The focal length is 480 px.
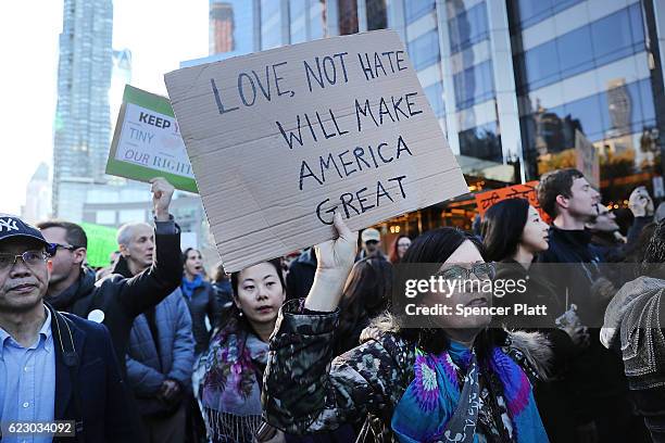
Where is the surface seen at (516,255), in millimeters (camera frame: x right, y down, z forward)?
(1130, 210, 2973)

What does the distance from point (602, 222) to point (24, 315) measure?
15.1 feet

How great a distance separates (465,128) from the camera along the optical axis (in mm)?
23156

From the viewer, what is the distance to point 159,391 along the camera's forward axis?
3.56m

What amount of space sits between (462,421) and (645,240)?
202 centimetres

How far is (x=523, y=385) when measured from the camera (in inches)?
65.0

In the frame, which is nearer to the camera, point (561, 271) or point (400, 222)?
point (561, 271)

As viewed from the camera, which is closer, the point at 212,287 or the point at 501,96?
the point at 212,287

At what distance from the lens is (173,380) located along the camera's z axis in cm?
365

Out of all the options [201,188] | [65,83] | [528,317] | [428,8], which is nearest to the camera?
[201,188]

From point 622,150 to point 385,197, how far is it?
21347 millimetres

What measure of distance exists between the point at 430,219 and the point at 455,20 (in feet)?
38.1

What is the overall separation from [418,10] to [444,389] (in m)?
26.3

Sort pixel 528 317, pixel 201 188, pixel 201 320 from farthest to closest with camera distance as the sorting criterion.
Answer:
pixel 201 320, pixel 528 317, pixel 201 188

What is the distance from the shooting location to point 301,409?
4.09 ft

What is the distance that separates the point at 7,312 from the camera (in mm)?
2006

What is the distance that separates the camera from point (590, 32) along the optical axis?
19953mm

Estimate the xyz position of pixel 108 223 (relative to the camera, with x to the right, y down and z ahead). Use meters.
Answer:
(-30.50, 0.22, 65.88)

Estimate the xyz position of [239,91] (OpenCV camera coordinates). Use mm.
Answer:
(-291, -407, 1518)

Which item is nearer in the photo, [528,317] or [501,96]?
[528,317]

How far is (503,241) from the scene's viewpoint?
301 centimetres

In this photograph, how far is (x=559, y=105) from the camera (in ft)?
69.4

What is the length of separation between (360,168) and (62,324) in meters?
1.53
